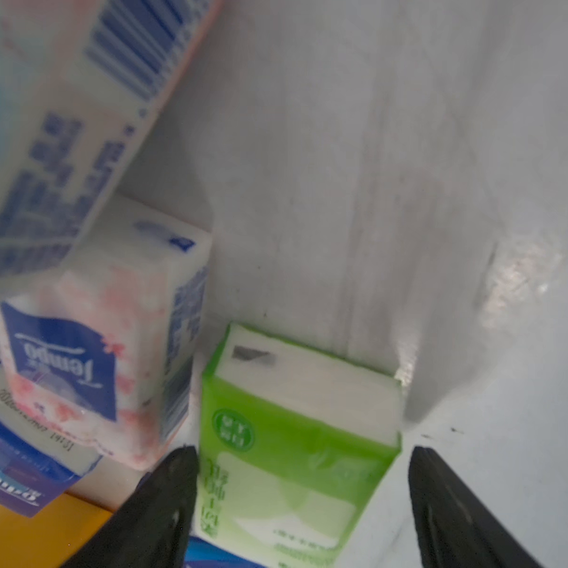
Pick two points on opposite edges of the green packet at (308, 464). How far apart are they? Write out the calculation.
Physical size ≈ 4.6 cm
Edges: (201, 426), (375, 488)
Size in pixels = √((375 − 201)² + (488 − 426)²) = 185 px
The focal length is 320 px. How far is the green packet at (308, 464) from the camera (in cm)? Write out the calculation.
Distance from the camera = focal length × physical size / size in pixels = 320 × 4.6 / 185 = 8.0 cm
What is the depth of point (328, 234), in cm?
8.1
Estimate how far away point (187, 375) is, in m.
0.105
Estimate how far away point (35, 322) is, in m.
0.078
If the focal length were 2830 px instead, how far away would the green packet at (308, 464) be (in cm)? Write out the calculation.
Distance from the camera = focal length × physical size / size in pixels = 2830 × 4.6 / 185 = 70.4 cm
